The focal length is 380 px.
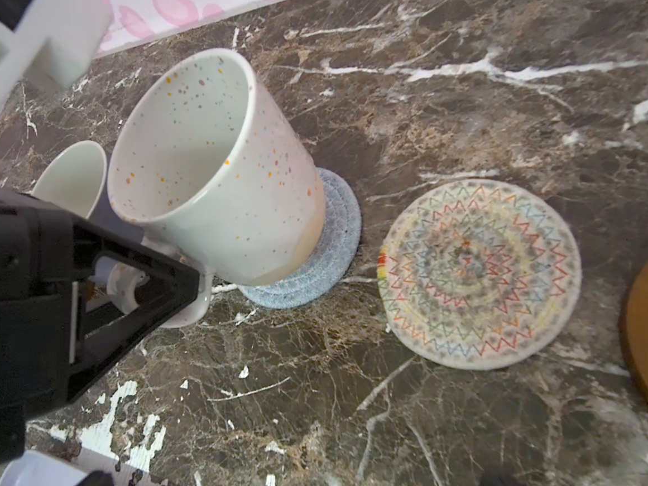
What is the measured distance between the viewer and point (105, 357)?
141 millimetres

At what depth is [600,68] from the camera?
0.250 m

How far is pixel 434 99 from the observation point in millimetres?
286

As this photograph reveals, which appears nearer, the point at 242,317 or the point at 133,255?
the point at 133,255

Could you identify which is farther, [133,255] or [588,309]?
[588,309]

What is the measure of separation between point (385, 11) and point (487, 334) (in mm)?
267

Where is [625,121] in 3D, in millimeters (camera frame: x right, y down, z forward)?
(167, -62, 232)

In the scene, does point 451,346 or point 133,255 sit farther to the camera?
point 451,346

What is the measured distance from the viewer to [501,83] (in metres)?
0.271

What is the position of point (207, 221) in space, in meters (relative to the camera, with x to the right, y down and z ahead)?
(-0.050, -0.008, 0.159)

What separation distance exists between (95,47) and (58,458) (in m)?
0.297

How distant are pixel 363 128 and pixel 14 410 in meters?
0.266

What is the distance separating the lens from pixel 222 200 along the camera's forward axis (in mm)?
156

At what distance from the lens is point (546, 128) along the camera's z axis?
24.7cm

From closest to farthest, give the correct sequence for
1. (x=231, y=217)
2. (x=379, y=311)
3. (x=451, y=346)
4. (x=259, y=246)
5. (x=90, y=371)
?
(x=90, y=371) < (x=231, y=217) < (x=259, y=246) < (x=451, y=346) < (x=379, y=311)

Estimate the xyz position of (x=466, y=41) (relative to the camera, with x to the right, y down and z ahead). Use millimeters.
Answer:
(102, -136, 296)

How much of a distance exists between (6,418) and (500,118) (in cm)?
28.6

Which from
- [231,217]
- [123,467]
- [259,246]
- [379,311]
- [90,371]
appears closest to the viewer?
[90,371]

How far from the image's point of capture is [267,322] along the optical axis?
263mm

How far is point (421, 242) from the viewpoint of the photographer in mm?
238

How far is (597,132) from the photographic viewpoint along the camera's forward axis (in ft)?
0.770

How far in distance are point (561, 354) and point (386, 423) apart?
0.095m

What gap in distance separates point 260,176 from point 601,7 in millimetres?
252
